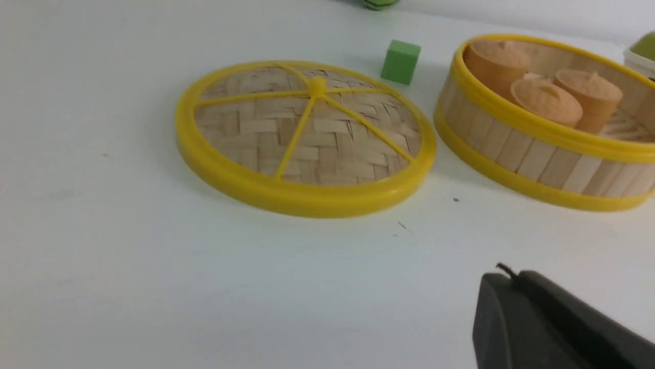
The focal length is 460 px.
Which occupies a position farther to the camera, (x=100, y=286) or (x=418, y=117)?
(x=418, y=117)

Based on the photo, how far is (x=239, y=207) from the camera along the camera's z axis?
0.320 meters

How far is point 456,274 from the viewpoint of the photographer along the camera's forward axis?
0.304m

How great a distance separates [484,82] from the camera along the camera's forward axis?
1.465ft

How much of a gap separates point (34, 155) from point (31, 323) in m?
0.149

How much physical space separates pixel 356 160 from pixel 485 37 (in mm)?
238

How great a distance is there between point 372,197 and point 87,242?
0.607ft

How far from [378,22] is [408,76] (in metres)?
0.200

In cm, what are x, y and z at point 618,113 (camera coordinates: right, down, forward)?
(30.2, -8.1, 48.6)

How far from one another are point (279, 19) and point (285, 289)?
0.459m

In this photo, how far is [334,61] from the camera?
1.790 ft

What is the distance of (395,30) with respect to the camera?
666 mm

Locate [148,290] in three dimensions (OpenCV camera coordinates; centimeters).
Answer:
(-10.0, 5.5, 25.5)

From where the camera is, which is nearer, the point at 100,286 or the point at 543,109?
the point at 100,286

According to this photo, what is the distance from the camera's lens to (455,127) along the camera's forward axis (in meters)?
0.425

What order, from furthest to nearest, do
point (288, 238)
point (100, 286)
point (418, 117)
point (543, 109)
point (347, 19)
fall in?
point (347, 19)
point (418, 117)
point (543, 109)
point (288, 238)
point (100, 286)

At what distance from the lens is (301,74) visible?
1.354 ft

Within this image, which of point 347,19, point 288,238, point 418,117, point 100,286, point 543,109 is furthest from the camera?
point 347,19

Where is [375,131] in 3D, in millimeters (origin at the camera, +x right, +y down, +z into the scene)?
(37, -48, 377)

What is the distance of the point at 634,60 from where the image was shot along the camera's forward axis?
0.557 m

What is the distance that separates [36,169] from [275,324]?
20.3 cm

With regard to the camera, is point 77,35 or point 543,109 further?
point 77,35

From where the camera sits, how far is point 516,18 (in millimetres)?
754
